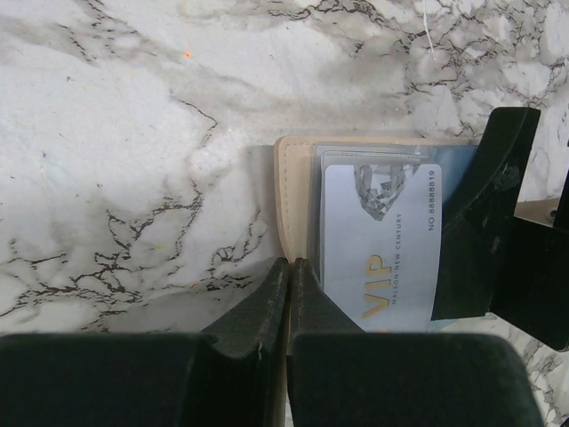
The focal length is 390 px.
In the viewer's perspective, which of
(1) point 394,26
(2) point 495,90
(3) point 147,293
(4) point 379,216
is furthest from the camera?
(2) point 495,90

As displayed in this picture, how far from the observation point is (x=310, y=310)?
0.091 m

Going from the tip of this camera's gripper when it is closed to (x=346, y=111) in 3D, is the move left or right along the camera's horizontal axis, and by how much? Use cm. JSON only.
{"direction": "right", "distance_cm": 2.4}

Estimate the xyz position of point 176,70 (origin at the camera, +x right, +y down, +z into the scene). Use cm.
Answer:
(-3.6, -4.8, 13.2)

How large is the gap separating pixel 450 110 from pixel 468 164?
0.047 metres

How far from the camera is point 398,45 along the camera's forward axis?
0.631 feet

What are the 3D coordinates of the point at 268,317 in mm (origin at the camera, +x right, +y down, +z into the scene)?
(-3, 24, 88)

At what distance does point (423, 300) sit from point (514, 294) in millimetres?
51

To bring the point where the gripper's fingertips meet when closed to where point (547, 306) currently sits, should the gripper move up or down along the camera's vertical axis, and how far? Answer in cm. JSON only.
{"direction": "down", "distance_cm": 2.0}

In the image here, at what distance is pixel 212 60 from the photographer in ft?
0.454

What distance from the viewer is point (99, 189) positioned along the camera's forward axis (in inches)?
4.70

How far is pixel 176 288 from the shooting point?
0.132 metres

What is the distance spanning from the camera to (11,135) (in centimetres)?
10.8

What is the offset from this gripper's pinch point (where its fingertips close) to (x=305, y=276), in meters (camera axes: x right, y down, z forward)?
(0.003, -0.001, -0.030)

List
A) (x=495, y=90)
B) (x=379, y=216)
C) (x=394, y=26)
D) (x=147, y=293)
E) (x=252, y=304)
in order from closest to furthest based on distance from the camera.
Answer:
(x=252, y=304) → (x=147, y=293) → (x=379, y=216) → (x=394, y=26) → (x=495, y=90)

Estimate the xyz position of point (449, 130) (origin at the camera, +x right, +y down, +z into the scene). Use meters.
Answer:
(0.095, -0.048, 0.216)

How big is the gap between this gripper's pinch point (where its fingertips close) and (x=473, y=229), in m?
0.084

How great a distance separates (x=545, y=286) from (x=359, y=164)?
10.2cm

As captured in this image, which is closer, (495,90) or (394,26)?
(394,26)

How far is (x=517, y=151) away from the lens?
166mm

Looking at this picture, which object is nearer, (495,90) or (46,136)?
(46,136)

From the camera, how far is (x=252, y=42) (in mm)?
147

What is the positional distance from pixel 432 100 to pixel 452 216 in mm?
78

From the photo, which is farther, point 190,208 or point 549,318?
point 549,318

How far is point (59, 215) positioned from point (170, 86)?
0.173 feet

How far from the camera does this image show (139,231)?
0.125 m

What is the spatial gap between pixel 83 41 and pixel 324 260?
104mm
